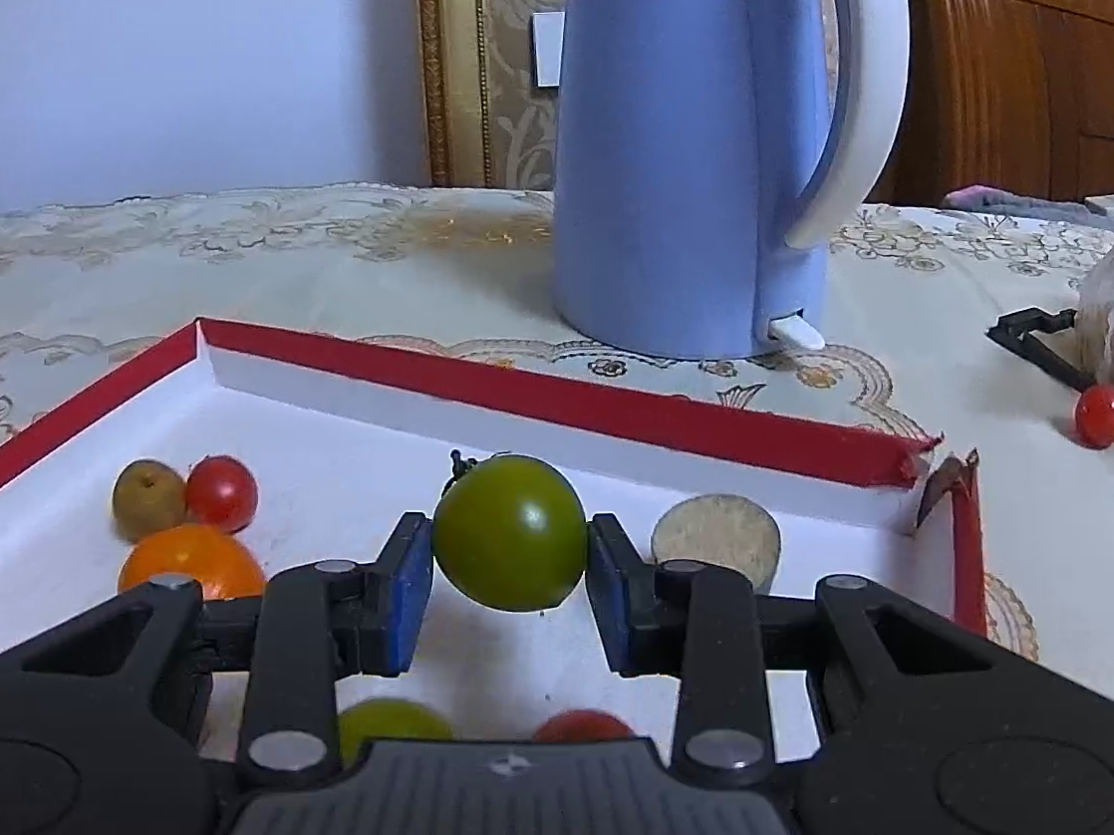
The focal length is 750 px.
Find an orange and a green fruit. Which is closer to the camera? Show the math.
Orange: at (203, 554), depth ≈ 19.0 cm
Green fruit: at (507, 527), depth ≈ 13.0 cm
Comparison: 13.0 < 19.0
Answer: green fruit
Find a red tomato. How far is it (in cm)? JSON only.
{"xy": [219, 491], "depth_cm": 23.7}
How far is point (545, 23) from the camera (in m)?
0.805
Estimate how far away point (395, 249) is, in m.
0.501
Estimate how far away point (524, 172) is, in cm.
89.0
